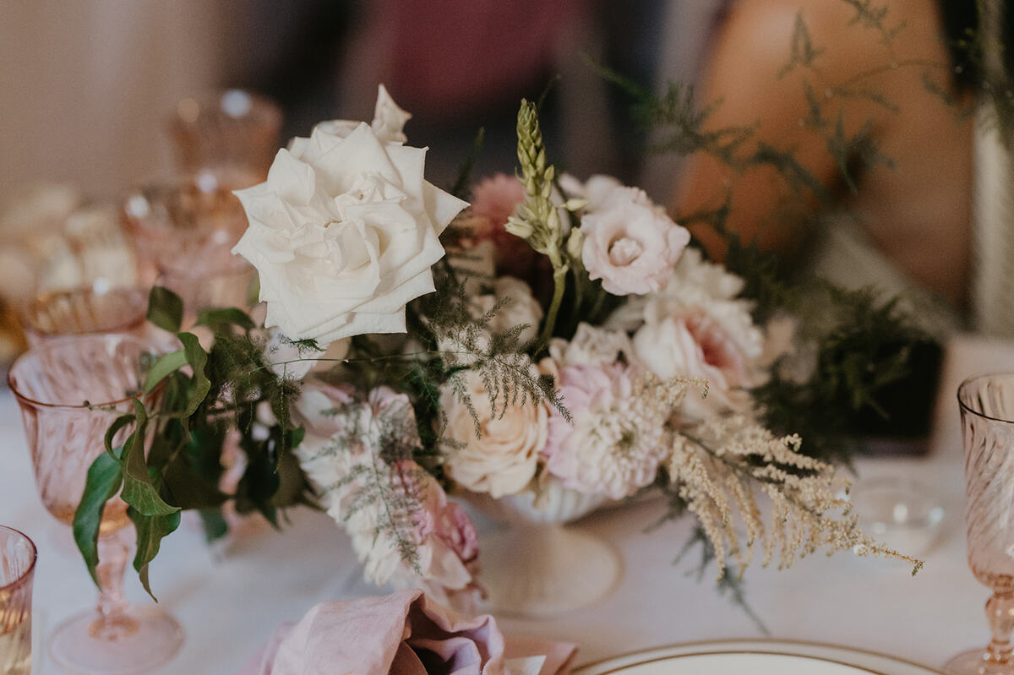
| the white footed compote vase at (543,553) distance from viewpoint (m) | 0.739 |
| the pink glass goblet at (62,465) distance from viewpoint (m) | 0.671 |
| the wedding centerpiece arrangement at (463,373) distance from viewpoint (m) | 0.636 |
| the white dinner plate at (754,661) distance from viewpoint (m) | 0.631 |
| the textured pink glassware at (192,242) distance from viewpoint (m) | 1.006 |
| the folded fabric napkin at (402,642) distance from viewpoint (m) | 0.610 |
